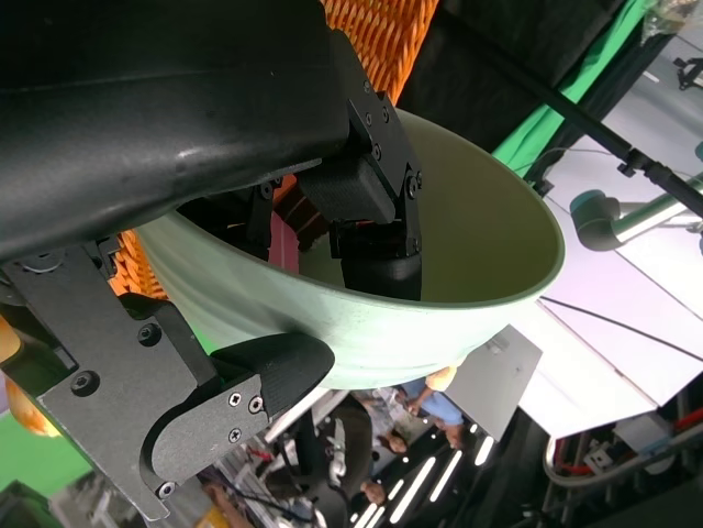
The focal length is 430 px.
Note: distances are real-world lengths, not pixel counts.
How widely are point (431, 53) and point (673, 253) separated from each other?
1.442m

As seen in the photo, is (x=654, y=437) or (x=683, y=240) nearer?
(x=683, y=240)

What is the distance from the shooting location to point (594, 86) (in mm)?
821

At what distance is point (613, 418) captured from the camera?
2.011 metres

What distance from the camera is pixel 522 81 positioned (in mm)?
673

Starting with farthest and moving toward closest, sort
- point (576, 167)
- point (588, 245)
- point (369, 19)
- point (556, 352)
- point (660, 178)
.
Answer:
point (556, 352), point (576, 167), point (588, 245), point (660, 178), point (369, 19)

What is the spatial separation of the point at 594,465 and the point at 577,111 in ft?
15.377

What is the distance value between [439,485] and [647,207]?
4.620 meters

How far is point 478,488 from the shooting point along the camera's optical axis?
16.152 ft

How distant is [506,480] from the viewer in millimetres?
4569

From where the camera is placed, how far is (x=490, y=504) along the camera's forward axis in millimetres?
4527

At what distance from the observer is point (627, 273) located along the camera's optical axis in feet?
5.772

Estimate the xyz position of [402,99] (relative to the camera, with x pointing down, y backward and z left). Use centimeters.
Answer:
(-31.6, -82.5, -8.2)

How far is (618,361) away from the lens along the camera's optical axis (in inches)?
74.08

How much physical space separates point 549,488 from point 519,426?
70.0 cm

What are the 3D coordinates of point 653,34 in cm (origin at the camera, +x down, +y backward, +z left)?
(-39.6, -73.3, -50.5)

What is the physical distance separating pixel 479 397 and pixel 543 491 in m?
4.178

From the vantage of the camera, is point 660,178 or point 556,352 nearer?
point 660,178

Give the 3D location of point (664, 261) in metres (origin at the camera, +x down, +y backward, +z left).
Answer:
(-0.013, -1.678, -1.198)

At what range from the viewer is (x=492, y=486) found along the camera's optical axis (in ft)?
15.205

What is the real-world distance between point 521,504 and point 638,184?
166.22 inches

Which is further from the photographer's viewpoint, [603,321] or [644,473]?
[644,473]

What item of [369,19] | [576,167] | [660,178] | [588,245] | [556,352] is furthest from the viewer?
[556,352]
